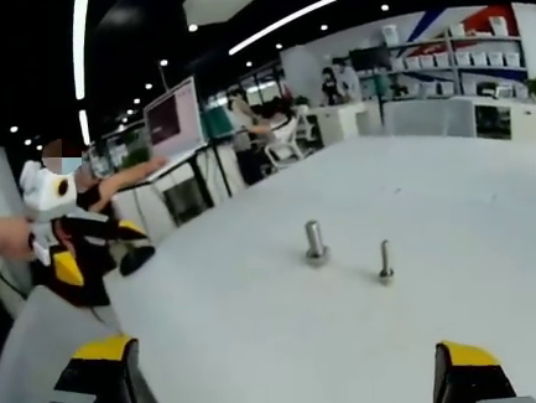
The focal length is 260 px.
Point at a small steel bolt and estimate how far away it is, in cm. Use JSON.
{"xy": [317, 256], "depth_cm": 38.0}
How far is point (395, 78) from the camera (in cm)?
423.5
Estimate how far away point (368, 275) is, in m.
0.33
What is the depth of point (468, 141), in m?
0.76
